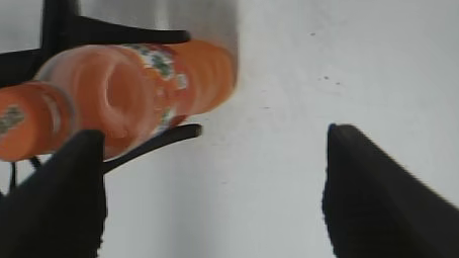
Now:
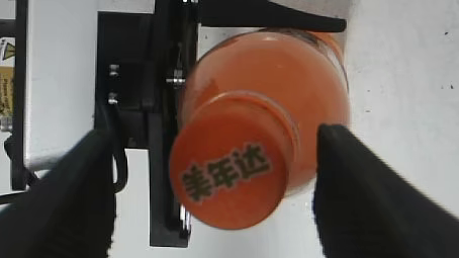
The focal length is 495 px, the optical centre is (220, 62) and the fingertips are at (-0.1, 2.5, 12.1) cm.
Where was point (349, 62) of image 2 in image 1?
[243, 68]
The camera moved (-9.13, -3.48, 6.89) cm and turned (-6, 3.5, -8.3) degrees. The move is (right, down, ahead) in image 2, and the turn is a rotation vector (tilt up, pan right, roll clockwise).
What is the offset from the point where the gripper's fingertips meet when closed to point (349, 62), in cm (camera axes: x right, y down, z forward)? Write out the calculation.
Same point in image 1: (243, 68)
Lens distortion: small
Without the rotation = (243, 68) rotated by (6, -3.5, 8.3) degrees = (216, 17)
Shift in x = 216 - 349 = -133 px
Pixels from centre = 216 - 220 = -4 px
Depth = (focal length × move right - pixels from centre × move ahead) / shift = (495 × (-9.13) - (-4) × 6.89) / (-133) = (-4519.35 - (-27.56)) / (-133) = -4491.79 / (-133) = 33.8 cm
Right of the camera = (x - centre x) × depth / focal length = (349 - 220) × 33.8 / 495 = 8.8 cm
Down from the camera = (y - centre y) × depth / focal length = (62 - 62) × 33.8 / 495 = 0.0 cm
Offset = (right, down, depth) - fingertips = (8.8, 0.0, 33.8) - (-0.1, 2.5, 12.1) = (8.9, -2.5, 21.7) cm
Between the fingers? no
